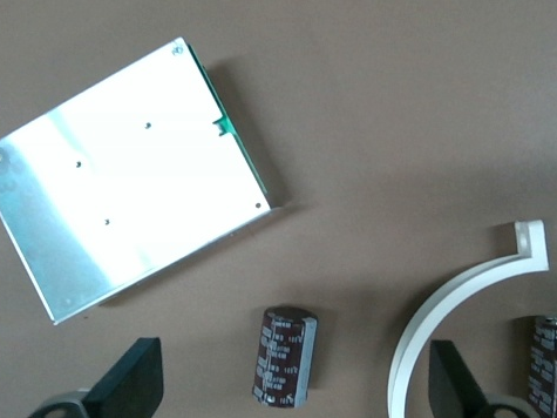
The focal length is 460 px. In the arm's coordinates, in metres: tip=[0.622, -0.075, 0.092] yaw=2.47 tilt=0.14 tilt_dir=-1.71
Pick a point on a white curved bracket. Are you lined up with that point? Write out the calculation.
White curved bracket: pixel (529, 260)
Spot straight below the gripper: (318, 304)
Error right in the image ~ 0.109 m
Error up in the image ~ 0.027 m
Image right, in the arm's axes = (cos(yaw), sin(yaw)) = (cos(2.47), sin(2.47)) = (-0.783, 0.622)
Image up, in the arm's axes = (-sin(yaw), cos(yaw)) = (-0.622, -0.783)
Move = error right * image right + error up * image up = 0.109 * (-0.783, 0.622) + 0.027 * (-0.622, -0.783) = (-0.102, 0.047) m
Target = tip + move = (0.622, -0.075) + (-0.102, 0.047) = (0.520, -0.028) m
Distance to move = sqrt((-0.102)**2 + 0.047**2) = 0.112 m
Lined up (within 0.02 m)? 0.112 >= 0.02, so no
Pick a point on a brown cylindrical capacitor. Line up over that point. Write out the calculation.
Brown cylindrical capacitor: pixel (290, 328)
Spot straight below the gripper: (318, 304)
Error right in the image ~ -0.013 m
Error up in the image ~ -0.006 m
Image right, in the arm's axes = (cos(yaw), sin(yaw)) = (cos(2.47), sin(2.47)) = (-0.783, 0.622)
Image up, in the arm's axes = (-sin(yaw), cos(yaw)) = (-0.622, -0.783)
Move = error right * image right + error up * image up = -0.013 * (-0.783, 0.622) + (-0.006) * (-0.622, -0.783) = (0.014, -0.003) m
Target = tip + move = (0.622, -0.075) + (0.014, -0.003) = (0.636, -0.078) m
Distance to move = sqrt(0.014**2 + (-0.003)**2) = 0.014 m
Lined up to begin with (within 0.02 m)? 0.014 < 0.02, so yes
